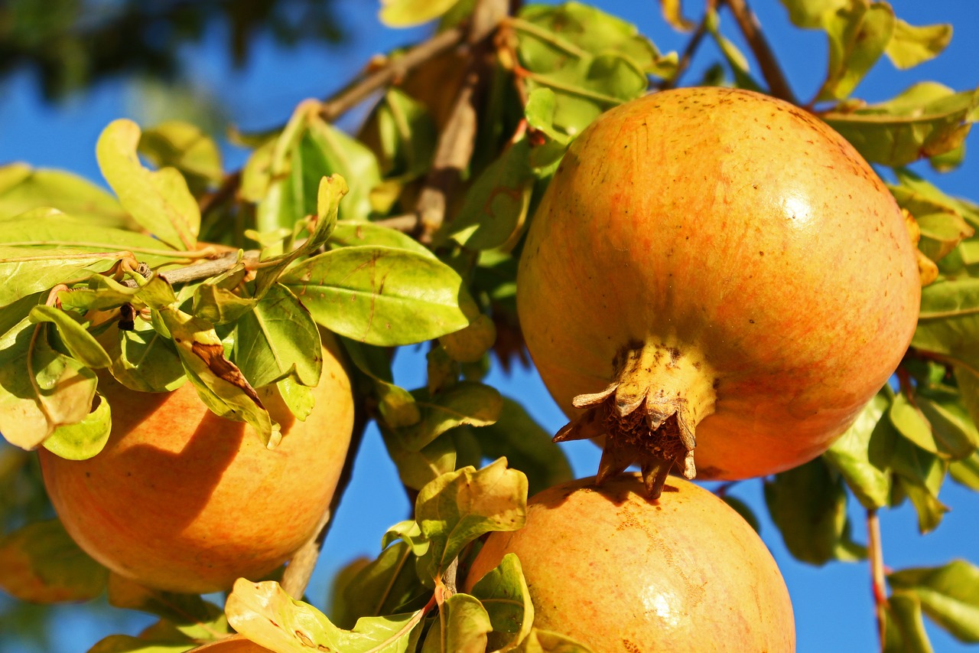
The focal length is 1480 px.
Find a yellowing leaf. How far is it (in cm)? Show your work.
Location: (916, 43)
Edge pixels: (886, 53), (951, 32)
Size in pixels = sqrt((951 - 886)^2 + (53 - 32)^2) = 68 px
Physical size ≈ 1.9 cm
Depth = focal length * physical size / size in pixels = 1480 * 1.9 / 68 = 41.4 cm
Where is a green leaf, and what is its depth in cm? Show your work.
Location: (310, 624)
Edge pixels: (224, 608), (408, 641)
Size in pixels = sqrt((408 - 224)^2 + (641 - 608)^2) = 187 px
Physical size ≈ 3.7 cm
Depth = focal length * physical size / size in pixels = 1480 * 3.7 / 187 = 29.3 cm
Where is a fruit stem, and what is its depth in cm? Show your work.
Location: (648, 413)
Edge pixels: (595, 479), (697, 350)
Size in pixels = sqrt((697 - 595)^2 + (479 - 350)^2) = 164 px
Physical size ≈ 3.5 cm
Depth = focal length * physical size / size in pixels = 1480 * 3.5 / 164 = 31.6 cm
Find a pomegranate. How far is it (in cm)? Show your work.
Location: (713, 285)
Edge pixels: (558, 400), (873, 171)
Size in pixels = sqrt((873 - 558)^2 + (400 - 171)^2) = 389 px
Physical size ≈ 8.2 cm
Depth = focal length * physical size / size in pixels = 1480 * 8.2 / 389 = 31.2 cm
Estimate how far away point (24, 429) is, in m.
0.287
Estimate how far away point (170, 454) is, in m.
0.320
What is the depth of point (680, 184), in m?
0.305
